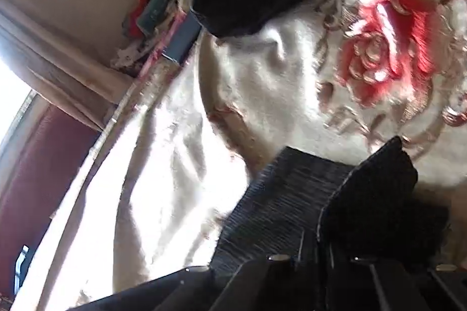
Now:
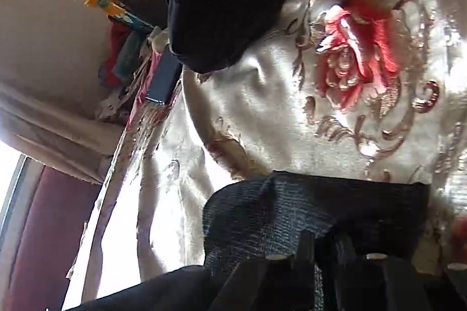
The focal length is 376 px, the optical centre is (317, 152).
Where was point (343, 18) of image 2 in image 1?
[381, 4]
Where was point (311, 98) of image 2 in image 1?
[329, 85]
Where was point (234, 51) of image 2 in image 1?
[257, 19]
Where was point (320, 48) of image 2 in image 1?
[350, 32]
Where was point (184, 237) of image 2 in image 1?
[166, 209]
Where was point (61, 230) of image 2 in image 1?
[55, 172]
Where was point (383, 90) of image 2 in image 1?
[412, 91]
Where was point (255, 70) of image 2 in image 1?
[275, 43]
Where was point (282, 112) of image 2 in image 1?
[294, 94]
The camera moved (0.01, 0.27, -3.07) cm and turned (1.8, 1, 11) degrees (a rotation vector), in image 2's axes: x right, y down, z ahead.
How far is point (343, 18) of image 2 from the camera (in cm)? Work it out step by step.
In image 1: (381, 4)
Lens distortion: too large to triangulate
Estimated depth ≈ 27.2 cm
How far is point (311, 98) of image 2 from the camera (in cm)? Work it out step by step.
In image 1: (329, 85)
Lens distortion: small
With the camera's turn undone = (329, 85) rotated by (-1.8, -1, -11) degrees = (311, 97)
Parallax in y = 97 − 98 = -1 px, too small to triangulate
Estimated depth ≈ 29.2 cm
